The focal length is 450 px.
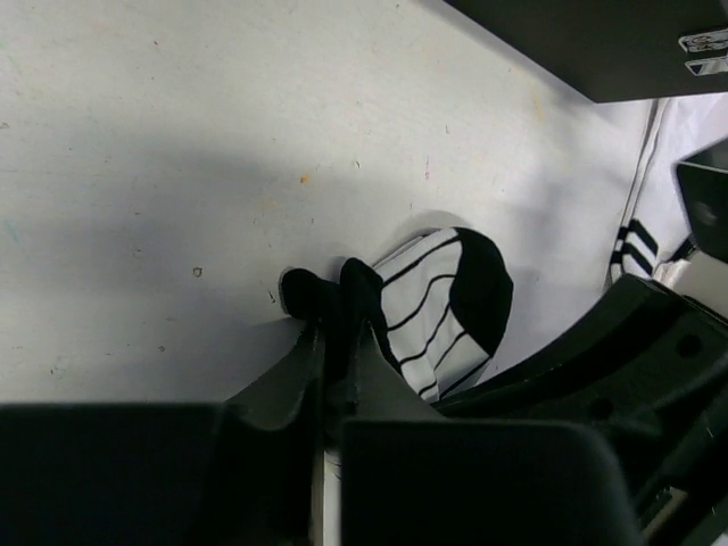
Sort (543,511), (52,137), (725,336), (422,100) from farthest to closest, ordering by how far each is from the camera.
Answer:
(422,100) → (725,336) → (52,137) → (543,511)

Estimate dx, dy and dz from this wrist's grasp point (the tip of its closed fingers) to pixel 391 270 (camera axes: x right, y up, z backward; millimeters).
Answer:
(17, 20, -13)

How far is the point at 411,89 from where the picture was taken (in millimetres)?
163

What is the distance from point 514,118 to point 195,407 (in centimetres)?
21.2

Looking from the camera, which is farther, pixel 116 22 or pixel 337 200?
pixel 337 200

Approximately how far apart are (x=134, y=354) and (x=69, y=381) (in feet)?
0.051

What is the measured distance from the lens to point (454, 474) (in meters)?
0.031

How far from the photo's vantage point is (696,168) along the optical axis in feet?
0.503

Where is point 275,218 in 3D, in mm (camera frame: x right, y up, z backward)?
(-27, 17, -137)

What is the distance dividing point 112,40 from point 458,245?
132 mm

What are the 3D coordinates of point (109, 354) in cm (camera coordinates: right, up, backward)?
(-6.4, -2.0, -11.3)

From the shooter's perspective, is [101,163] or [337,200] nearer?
[101,163]

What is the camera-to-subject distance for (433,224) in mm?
186

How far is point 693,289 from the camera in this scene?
168 mm

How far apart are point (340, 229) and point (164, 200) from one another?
5.9cm

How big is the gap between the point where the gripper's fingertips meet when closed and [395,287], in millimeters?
26

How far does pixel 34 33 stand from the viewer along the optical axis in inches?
3.59

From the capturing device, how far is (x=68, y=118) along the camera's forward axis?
0.098m

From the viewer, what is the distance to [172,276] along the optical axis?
0.392ft

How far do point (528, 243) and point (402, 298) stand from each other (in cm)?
10.9

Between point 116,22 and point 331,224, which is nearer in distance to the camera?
point 116,22

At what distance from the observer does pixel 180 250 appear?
0.120m

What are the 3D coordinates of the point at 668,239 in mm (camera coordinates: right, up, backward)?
(276, 33, -398)

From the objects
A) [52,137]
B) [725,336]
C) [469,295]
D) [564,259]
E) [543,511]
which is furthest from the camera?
[564,259]

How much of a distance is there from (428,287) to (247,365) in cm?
7.4

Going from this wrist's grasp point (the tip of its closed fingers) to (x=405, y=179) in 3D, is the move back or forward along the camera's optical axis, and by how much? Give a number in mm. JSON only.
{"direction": "forward", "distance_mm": 20}

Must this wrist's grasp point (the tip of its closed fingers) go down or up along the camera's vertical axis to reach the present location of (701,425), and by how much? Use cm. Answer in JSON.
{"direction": "down", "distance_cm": 2.7}
